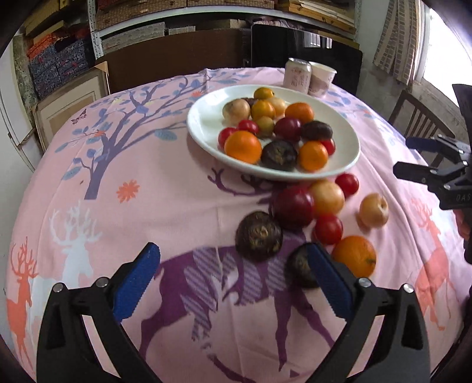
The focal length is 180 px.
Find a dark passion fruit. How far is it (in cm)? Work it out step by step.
Pixel: (258, 236)
Edges: (242, 220), (273, 256)
Size in the image = √((273 - 242)² + (256 - 220)²) = 48 px
Actual size ≈ 4.0 cm
Depth = focal length × actual size / size in the image = 180 × 4.0 / 48 = 15.0 cm
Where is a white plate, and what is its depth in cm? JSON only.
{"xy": [203, 117], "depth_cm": 25.7}
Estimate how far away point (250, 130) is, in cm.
21.8
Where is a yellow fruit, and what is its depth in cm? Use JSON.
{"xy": [373, 209], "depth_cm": 15.2}
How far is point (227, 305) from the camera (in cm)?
12.7
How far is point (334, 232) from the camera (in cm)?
14.5
